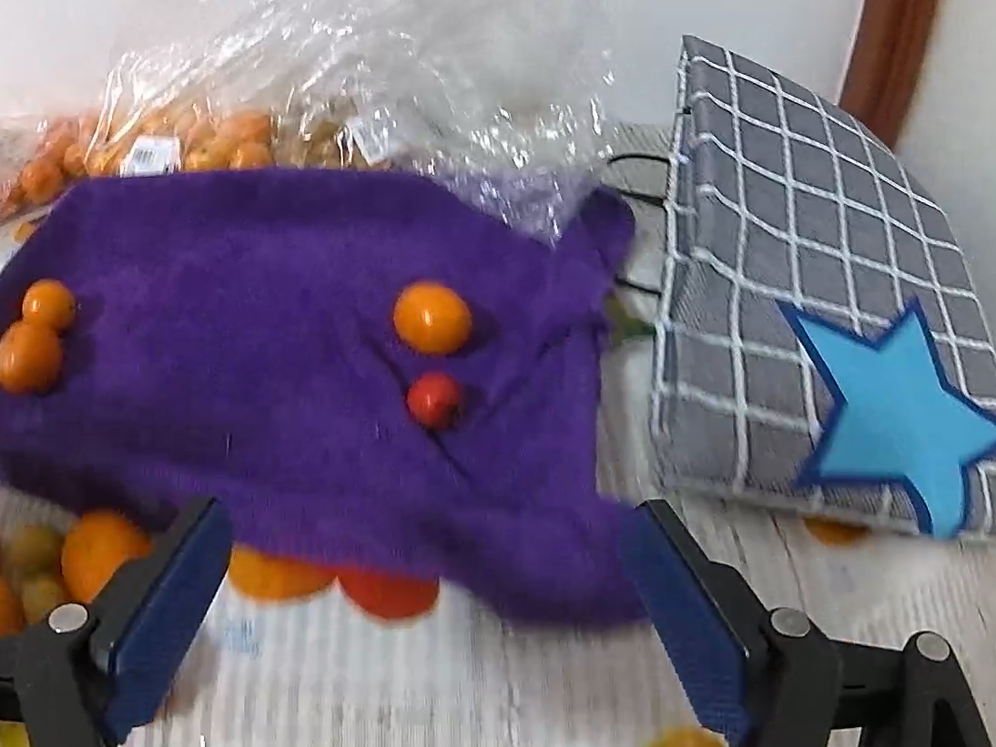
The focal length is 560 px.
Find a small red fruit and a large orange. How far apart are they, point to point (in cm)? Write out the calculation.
Small red fruit: pixel (432, 400), depth ≈ 22.2 cm
Large orange: pixel (29, 357), depth ≈ 23.2 cm
Offset in the image plane ≈ 20.4 cm
Depth offset = 23.2 - 22.2 = 1.0 cm
Total distance = √(offset in the image plane² + depth offset²) = √(20.4² + 1.0²) = 20.4 cm
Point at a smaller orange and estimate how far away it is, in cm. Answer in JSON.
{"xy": [47, 304], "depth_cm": 25.9}
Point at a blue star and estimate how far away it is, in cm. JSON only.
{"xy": [828, 327], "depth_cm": 24.4}
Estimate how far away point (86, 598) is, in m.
0.164
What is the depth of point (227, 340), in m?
0.270
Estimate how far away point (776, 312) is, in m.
0.254
